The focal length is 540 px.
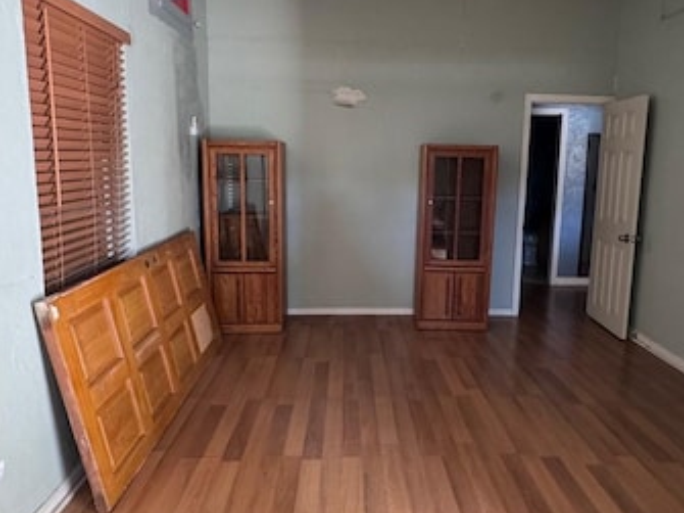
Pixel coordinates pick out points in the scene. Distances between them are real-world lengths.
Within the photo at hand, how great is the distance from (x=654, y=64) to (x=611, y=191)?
1.07m

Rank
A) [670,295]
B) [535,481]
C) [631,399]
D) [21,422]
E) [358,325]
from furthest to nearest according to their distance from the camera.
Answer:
[358,325], [670,295], [631,399], [535,481], [21,422]

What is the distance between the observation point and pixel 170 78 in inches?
146

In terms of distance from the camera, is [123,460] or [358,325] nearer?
[123,460]

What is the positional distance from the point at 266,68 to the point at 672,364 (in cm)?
396

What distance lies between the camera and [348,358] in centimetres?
399

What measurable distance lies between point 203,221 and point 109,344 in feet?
6.48

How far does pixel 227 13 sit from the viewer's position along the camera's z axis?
4513 millimetres

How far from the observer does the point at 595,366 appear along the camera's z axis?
12.6 feet

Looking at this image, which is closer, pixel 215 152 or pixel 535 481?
pixel 535 481

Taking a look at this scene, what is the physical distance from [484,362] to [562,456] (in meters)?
1.28

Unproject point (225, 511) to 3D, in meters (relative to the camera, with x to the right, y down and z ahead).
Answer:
(-0.47, 1.06, 2.31)

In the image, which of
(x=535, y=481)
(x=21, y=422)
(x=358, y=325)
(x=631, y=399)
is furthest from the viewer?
(x=358, y=325)

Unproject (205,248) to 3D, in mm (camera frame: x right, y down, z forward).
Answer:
(-1081, -73, 4433)

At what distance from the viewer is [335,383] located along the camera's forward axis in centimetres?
357

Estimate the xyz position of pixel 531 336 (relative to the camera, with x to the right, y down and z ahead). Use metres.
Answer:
(1.63, 0.67, 4.51)

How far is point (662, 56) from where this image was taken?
3.97 metres

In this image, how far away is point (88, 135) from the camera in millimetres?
2615

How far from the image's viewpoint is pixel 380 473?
2555mm

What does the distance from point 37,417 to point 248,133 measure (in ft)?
9.96

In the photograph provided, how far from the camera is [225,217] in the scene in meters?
4.48

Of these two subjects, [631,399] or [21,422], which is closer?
[21,422]

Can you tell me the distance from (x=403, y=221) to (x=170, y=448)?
2.81 meters
